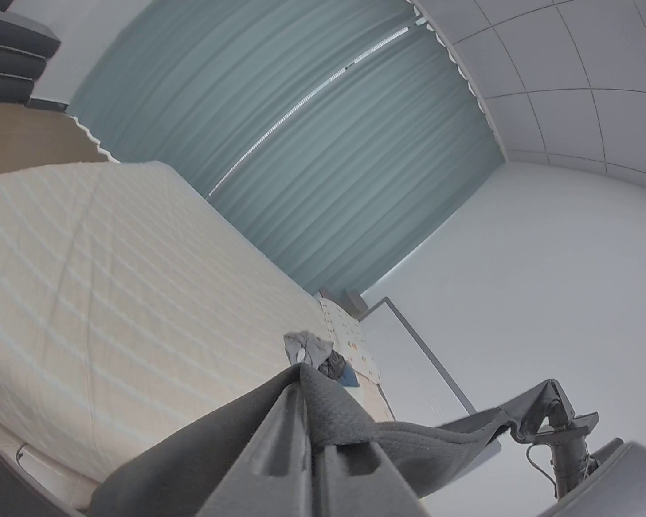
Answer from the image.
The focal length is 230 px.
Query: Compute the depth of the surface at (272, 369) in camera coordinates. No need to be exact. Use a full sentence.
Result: Measured from the camera, the surface at (272, 369) is 29 in away.
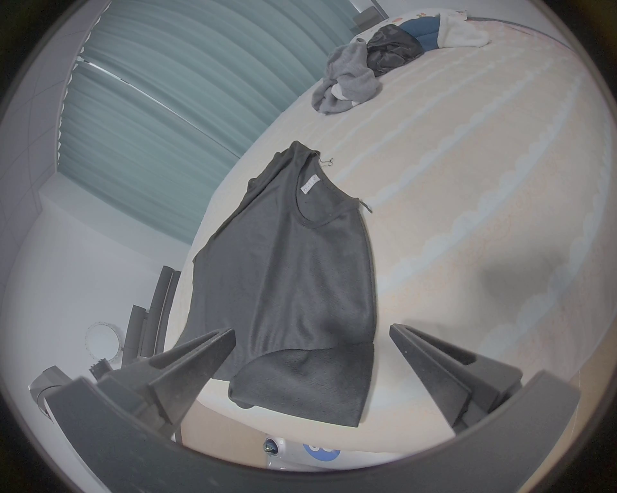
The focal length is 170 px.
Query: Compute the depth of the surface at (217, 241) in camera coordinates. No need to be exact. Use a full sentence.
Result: Measured from the camera, the surface at (217, 241) is 19 in away.
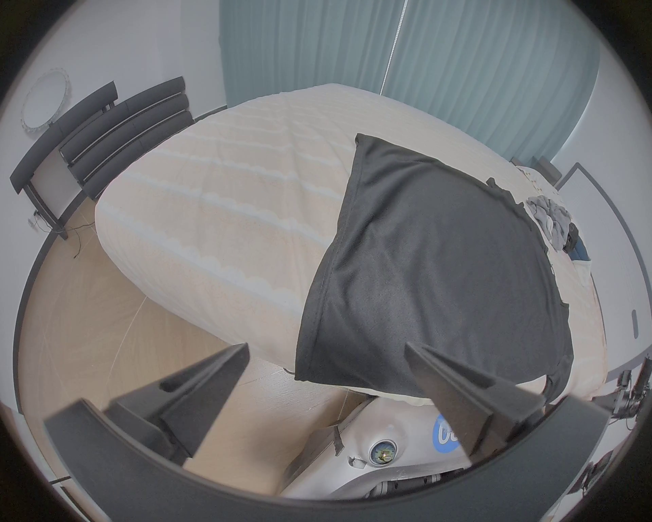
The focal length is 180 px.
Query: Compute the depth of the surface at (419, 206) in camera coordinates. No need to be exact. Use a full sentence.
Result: Measured from the camera, the surface at (419, 206) is 9 in away.
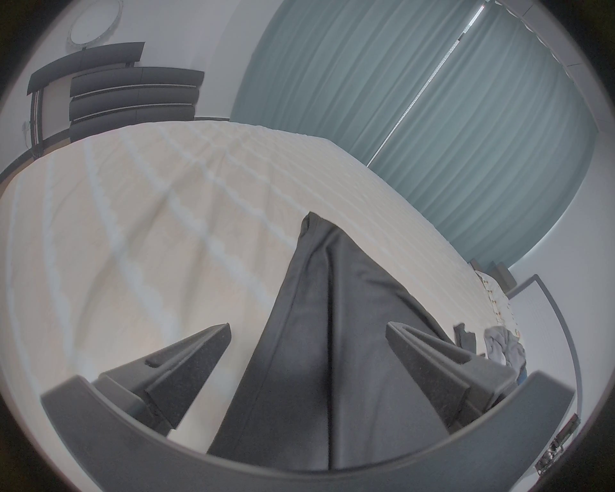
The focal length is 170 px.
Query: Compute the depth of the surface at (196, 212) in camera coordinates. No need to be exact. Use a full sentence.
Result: Measured from the camera, the surface at (196, 212) is 6 in away.
